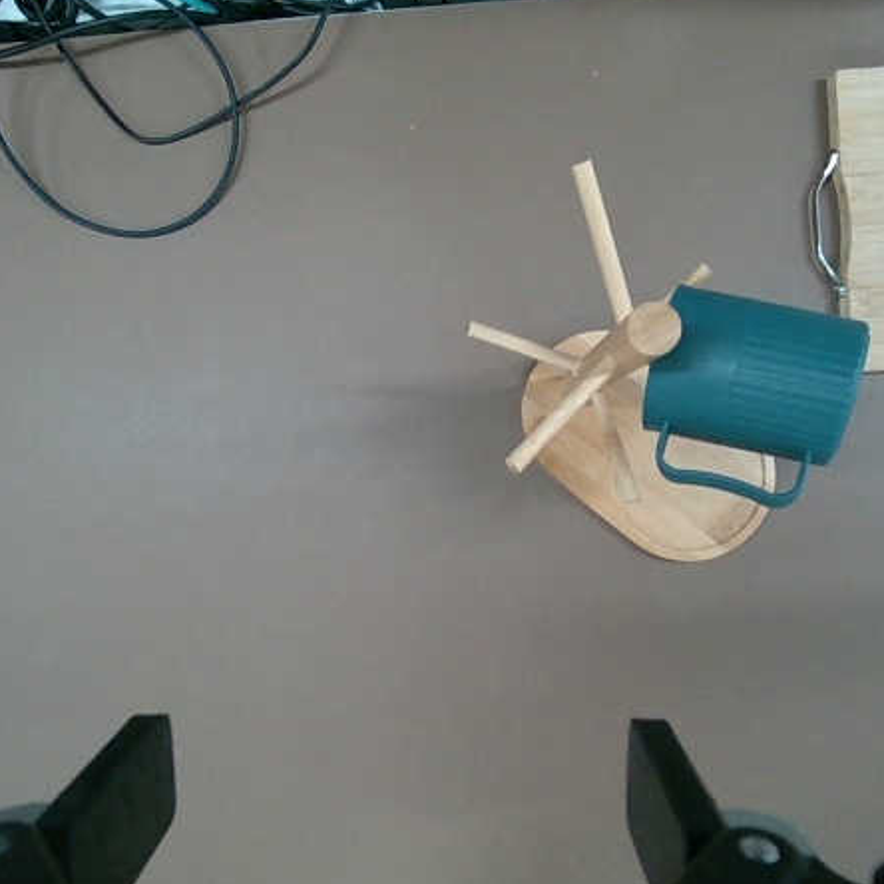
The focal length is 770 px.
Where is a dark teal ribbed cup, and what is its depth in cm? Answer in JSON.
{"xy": [763, 375], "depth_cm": 37.1}
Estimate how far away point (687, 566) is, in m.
0.627
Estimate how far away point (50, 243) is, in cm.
64.0
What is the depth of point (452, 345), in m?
0.631
